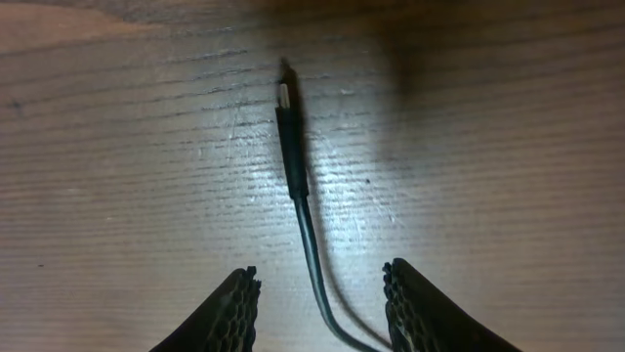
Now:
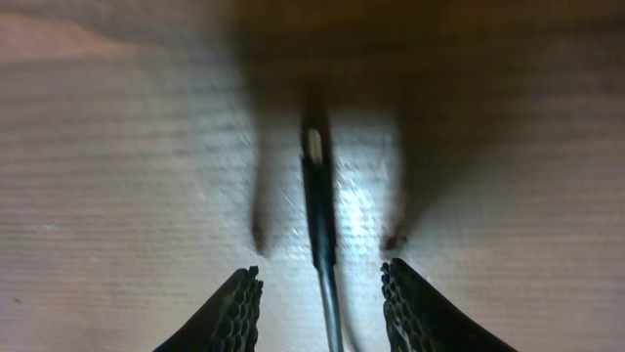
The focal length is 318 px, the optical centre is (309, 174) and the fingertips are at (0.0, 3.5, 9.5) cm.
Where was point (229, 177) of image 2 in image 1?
[221, 133]
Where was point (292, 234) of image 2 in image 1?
[276, 183]
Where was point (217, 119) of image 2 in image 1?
[209, 83]
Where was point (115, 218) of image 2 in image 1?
[127, 178]
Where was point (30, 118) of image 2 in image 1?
[59, 91]
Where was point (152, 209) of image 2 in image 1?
[158, 167]
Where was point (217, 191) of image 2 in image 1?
[212, 146]
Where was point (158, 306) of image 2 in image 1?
[164, 263]
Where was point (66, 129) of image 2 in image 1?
[87, 99]
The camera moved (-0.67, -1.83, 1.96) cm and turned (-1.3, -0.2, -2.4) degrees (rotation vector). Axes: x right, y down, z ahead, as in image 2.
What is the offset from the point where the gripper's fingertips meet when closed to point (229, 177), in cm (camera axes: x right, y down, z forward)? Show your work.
In image 1: (221, 133)
Lens distortion: small
With the camera's turn undone = (221, 133) rotated by (1.3, 0.2, 2.4) degrees = (224, 122)
Parallax in y = 122 - 177 = -55 px
Pixels from centre = 122 - 174 = -52 px
Depth = (focal length * move down - pixels from centre * move ahead) / parallax = (318 * (-1.83) - (-52) * 1.96) / (-55) = (-581.94 - (-101.92)) / (-55) = -480.02 / (-55) = 8.7 cm
Right of the camera = (x - centre x) * depth / focal length = (229 - 309) * 8.7 / 318 = -2.2 cm
Down from the camera = (y - centre y) * depth / focal length = (177 - 174) * 8.7 / 318 = 0.1 cm
From the fingertips = (right, down, depth) - fingertips = (-2.2, 0.1, 8.7) - (0.0, 3.5, 9.5) = (-2.2, -3.4, -0.8) cm
Between the fingers? no
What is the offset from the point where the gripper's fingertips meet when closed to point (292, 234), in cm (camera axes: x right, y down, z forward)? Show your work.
In image 1: (276, 183)
Lens distortion: small
With the camera's turn undone = (276, 183) rotated by (1.3, 0.2, 2.4) degrees = (277, 174)
Parallax in y = 174 - 234 = -60 px
Pixels from centre = 174 - 174 = 0 px
Depth = (focal length * move down - pixels from centre * move ahead) / parallax = (318 * (-1.83) - 0 * 1.96) / (-60) = (-581.94 - 0) / (-60) = -581.94 / (-60) = 9.7 cm
Right of the camera = (x - centre x) * depth / focal length = (292 - 309) * 9.7 / 318 = -0.5 cm
Down from the camera = (y - centre y) * depth / focal length = (234 - 174) * 9.7 / 318 = 1.8 cm
From the fingertips = (right, down, depth) - fingertips = (-0.5, 1.8, 9.7) - (0.0, 3.5, 9.5) = (-0.5, -1.7, 0.2) cm
Between the fingers? maybe
